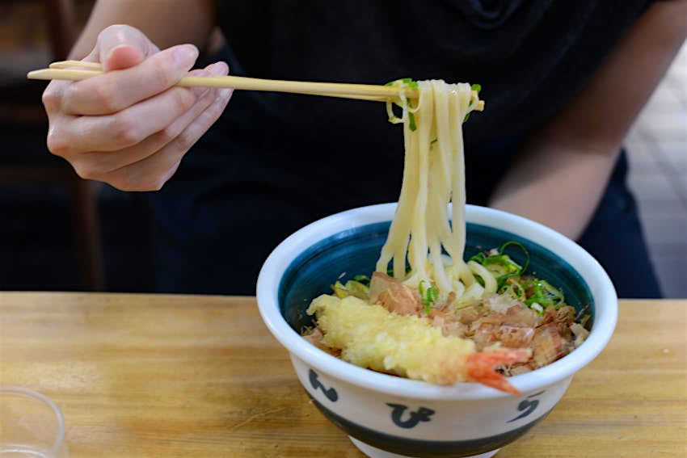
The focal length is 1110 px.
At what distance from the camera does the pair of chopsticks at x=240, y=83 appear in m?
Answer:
Approximately 0.548 meters.
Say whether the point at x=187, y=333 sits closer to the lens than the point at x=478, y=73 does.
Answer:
Yep.
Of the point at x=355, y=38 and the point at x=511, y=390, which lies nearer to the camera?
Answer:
The point at x=511, y=390.
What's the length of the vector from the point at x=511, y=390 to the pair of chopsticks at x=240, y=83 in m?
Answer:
Approximately 0.200 meters.
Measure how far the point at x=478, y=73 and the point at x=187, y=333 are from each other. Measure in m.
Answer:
Approximately 0.275 meters.
